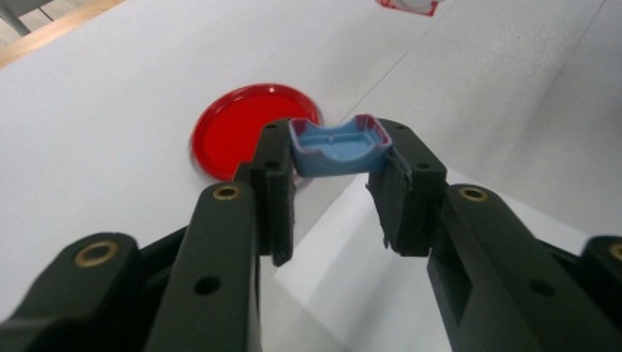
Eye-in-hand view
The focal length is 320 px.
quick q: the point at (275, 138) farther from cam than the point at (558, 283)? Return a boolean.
true
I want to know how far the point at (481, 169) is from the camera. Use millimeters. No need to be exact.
168 mm
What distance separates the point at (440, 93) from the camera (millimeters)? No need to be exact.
203 mm
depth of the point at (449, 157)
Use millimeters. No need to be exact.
175 mm
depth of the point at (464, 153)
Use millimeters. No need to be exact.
175 mm
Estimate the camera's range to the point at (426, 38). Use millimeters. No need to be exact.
237 mm
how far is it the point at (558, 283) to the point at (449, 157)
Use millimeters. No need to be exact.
132 mm
